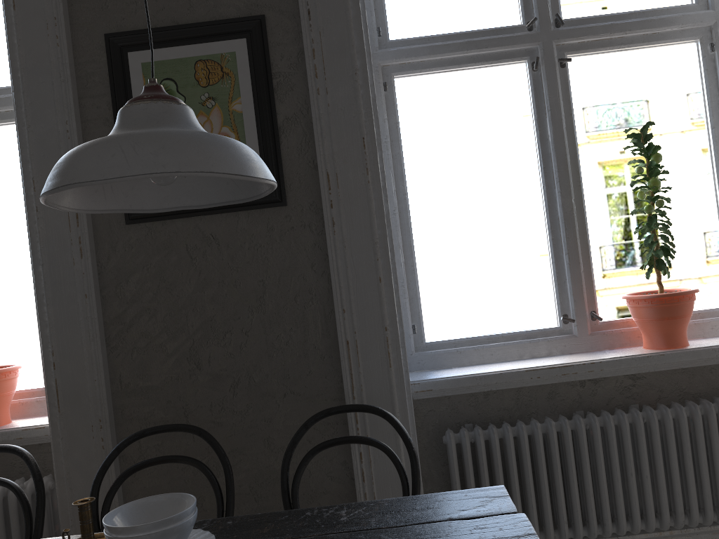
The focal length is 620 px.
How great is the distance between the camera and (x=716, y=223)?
5935mm

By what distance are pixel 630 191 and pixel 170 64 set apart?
16.3 feet

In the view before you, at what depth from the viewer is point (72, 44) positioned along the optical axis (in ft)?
6.59

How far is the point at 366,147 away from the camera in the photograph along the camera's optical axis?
197 centimetres

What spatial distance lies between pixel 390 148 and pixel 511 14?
14.1 feet

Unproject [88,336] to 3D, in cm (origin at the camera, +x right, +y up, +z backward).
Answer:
(-94, -21, -197)

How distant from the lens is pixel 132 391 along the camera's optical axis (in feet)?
6.54

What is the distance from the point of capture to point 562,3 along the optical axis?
5971 mm

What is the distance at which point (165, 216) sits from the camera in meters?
1.99

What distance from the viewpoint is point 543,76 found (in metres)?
2.37

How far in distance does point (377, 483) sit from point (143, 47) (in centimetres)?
158

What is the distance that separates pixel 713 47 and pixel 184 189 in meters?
2.12

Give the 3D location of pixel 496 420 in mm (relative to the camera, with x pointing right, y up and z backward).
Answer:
(388, -535, -2200)

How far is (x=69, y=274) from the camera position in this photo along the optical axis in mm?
1971

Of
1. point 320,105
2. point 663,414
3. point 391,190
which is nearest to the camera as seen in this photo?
point 320,105

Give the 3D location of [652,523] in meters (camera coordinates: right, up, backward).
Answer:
(0.89, -0.85, -2.08)

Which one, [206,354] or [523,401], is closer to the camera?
[206,354]

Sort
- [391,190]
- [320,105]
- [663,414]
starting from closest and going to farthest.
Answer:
[320,105], [663,414], [391,190]

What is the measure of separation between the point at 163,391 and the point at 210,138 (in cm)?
127

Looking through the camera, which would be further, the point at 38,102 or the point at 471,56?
the point at 471,56

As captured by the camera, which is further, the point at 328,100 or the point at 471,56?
the point at 471,56

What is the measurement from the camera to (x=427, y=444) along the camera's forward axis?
220cm

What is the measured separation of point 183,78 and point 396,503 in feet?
4.74
